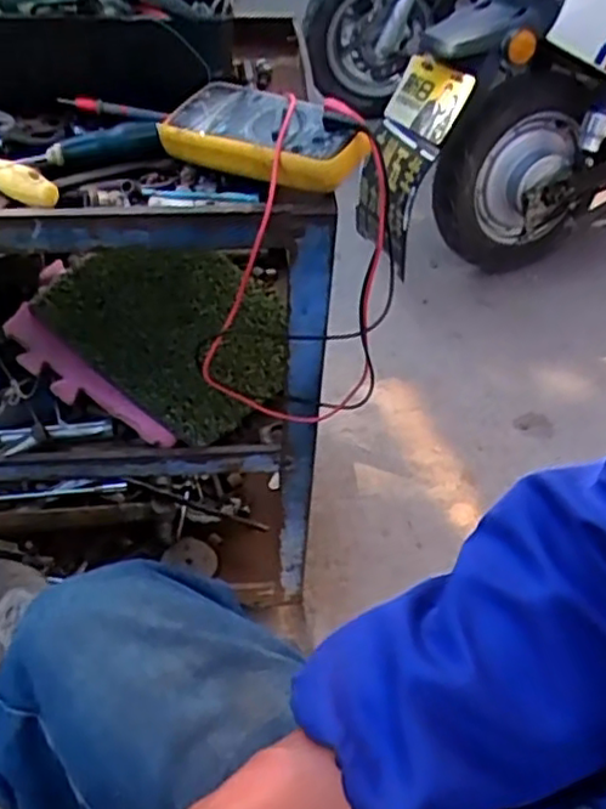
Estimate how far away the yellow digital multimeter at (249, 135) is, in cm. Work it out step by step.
Edge pixels: (170, 113), (362, 161)
True span: about 16.7 cm
Apparent span = sqrt((362 - 170)^2 + (161 - 113)^2) = 198 px
Focal length: about 770 px
Distance = focal length * true span / apparent span = 770 * 16.7 / 198 = 64.9 cm
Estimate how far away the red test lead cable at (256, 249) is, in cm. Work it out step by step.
Edge pixels: (361, 117), (264, 416)
True span: about 29.1 cm
Apparent span = sqrt((361 - 264)^2 + (416 - 117)^2) = 314 px
Distance = focal length * true span / apparent span = 770 * 29.1 / 314 = 71.4 cm
